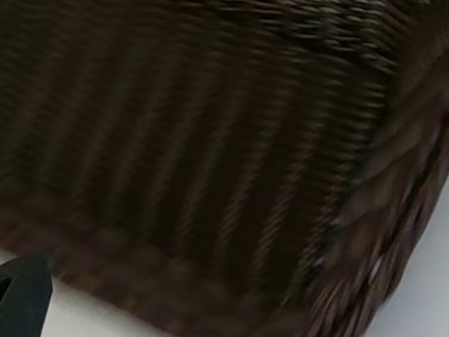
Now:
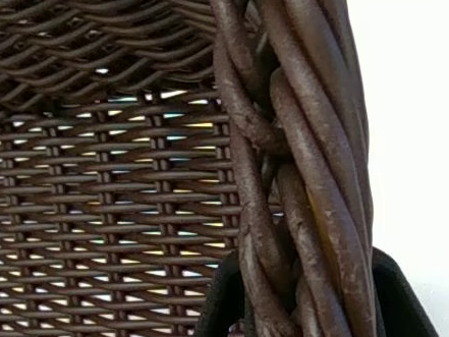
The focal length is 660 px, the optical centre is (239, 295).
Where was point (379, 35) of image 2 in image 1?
out of view
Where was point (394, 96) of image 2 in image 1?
out of view
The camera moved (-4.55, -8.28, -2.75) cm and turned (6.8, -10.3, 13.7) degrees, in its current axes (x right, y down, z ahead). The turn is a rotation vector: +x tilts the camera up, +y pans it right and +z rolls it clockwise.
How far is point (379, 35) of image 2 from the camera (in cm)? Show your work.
Match in image 1: out of view, so can't triangulate
Depth by eye ≈ 42.7 cm
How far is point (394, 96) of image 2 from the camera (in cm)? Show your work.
Match in image 1: out of view, so can't triangulate
Depth by eye ≈ 41.5 cm
